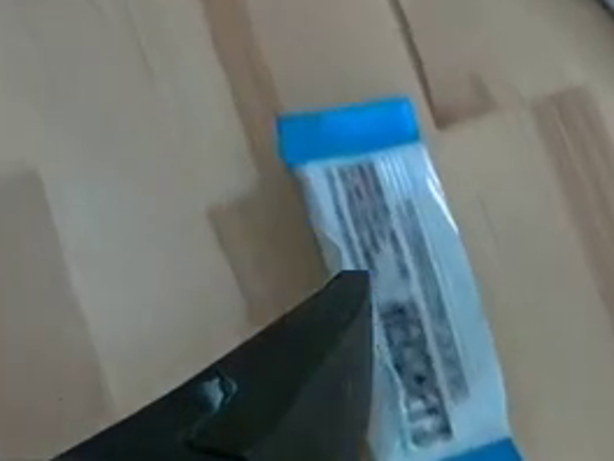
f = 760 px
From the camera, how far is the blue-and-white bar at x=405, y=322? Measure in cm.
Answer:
That's 16.5 cm.
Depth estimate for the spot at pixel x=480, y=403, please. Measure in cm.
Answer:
Its depth is about 16.4 cm.
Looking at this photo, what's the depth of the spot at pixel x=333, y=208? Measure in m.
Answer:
About 0.168 m.
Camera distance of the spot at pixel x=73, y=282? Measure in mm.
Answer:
About 175 mm from the camera.
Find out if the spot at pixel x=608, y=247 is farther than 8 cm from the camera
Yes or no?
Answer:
Yes
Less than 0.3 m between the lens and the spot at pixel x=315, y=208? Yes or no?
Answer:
Yes
